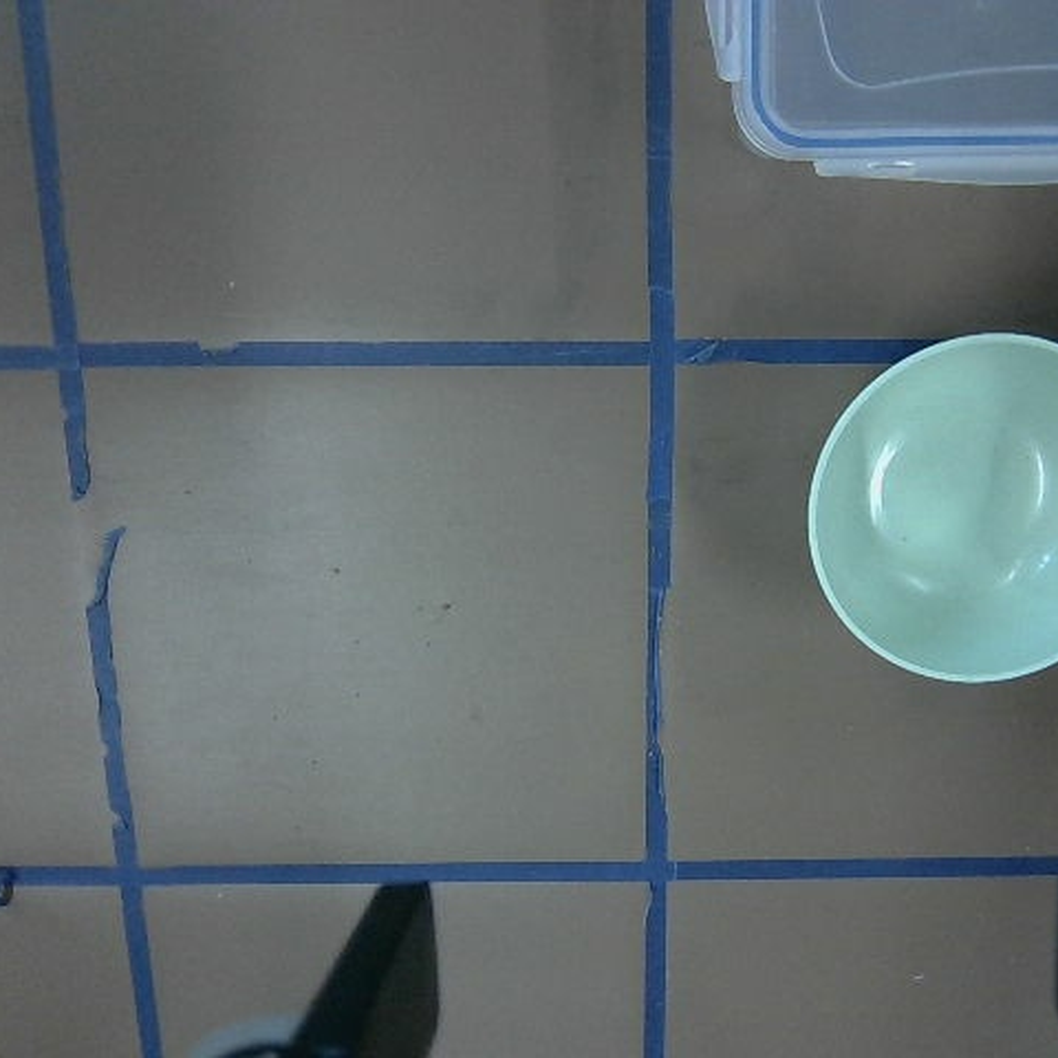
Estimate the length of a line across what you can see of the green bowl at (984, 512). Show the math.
Real size ≈ 13.4 cm
Edge pixels: (985, 336), (985, 679)
Size in pixels = 679 - 336 = 343 px
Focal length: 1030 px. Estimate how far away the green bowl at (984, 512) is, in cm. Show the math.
Distance from the camera = focal length * real size / size in pixels = 1030 * 13.4 / 343 = 40.2 cm
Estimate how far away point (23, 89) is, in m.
0.40
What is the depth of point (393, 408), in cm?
43.1
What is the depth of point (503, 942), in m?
0.49
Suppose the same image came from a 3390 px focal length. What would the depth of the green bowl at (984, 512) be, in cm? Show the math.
Distance from the camera = focal length * real size / size in pixels = 3390 * 13.4 / 343 = 132.4 cm
